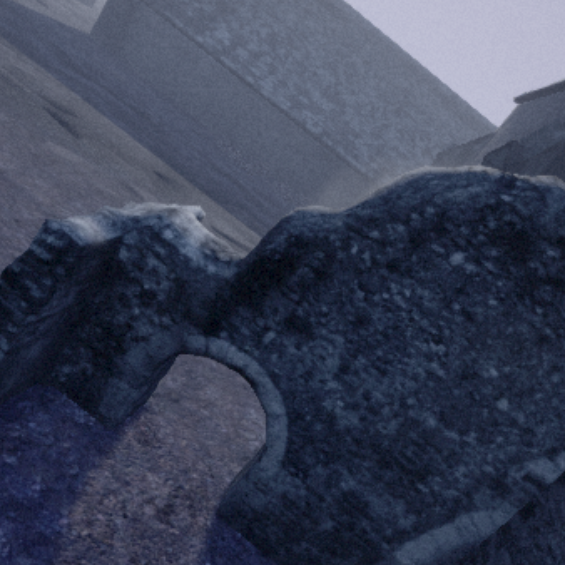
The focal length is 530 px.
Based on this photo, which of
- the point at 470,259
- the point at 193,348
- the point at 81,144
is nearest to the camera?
the point at 470,259

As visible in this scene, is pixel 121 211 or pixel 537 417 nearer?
pixel 537 417

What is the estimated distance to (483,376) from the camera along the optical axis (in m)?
4.18

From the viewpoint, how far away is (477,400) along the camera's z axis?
4.21 m

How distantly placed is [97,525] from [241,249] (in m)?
9.59

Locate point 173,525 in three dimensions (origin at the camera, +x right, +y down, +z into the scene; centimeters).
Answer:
(-95, 212, 439)

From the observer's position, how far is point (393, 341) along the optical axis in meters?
4.28

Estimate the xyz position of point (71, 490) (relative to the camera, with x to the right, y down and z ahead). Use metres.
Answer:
(-1.69, 1.67, 4.04)

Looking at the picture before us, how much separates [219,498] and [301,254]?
260 centimetres

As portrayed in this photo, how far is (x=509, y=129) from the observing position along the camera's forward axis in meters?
16.8

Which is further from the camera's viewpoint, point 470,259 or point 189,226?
point 189,226

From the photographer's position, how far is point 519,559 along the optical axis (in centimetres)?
387

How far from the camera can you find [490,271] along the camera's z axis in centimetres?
406

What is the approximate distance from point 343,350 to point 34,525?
2679 mm

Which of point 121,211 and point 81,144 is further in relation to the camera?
point 81,144

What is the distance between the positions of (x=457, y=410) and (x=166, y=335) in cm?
252

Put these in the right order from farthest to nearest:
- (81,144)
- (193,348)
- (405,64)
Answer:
1. (405,64)
2. (81,144)
3. (193,348)

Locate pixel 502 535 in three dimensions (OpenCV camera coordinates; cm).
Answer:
(180, 208, 420)

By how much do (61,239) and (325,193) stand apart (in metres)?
24.4

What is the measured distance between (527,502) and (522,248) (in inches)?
81.2

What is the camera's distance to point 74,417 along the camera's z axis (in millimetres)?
4764

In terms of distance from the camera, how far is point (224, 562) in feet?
14.5

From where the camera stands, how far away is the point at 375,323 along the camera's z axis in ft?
14.1
